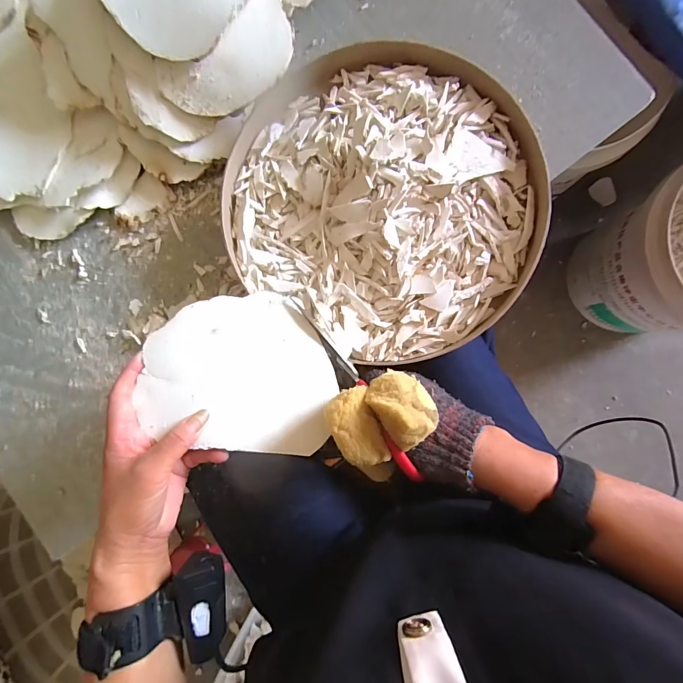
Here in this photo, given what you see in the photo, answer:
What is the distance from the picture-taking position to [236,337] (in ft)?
1.064

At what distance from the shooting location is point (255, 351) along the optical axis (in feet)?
1.066

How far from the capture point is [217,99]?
0.367 meters

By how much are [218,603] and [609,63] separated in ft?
1.984

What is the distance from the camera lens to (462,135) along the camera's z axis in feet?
1.157

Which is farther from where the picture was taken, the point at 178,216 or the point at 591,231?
the point at 591,231

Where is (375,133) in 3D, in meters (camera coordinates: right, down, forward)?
(0.032, -0.197, 0.355)

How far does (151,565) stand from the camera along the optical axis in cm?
29.1

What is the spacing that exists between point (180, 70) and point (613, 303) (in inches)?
31.44

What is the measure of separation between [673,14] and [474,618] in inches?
28.99

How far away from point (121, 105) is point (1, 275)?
255mm

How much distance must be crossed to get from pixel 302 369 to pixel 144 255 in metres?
0.248

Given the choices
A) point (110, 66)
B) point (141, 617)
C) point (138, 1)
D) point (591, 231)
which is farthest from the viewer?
point (591, 231)

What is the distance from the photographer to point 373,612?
0.795 ft

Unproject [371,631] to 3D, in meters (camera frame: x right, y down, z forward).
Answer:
(0.018, 0.175, 0.227)

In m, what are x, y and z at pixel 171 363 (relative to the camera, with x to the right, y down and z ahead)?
(-0.146, 0.019, 0.321)

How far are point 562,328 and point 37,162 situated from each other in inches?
38.95

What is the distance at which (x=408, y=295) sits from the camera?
1.194ft

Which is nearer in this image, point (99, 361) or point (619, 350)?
point (99, 361)

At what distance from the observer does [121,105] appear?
1.270ft

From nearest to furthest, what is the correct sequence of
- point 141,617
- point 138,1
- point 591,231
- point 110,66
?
point 141,617
point 138,1
point 110,66
point 591,231

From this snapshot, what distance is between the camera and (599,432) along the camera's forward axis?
861mm
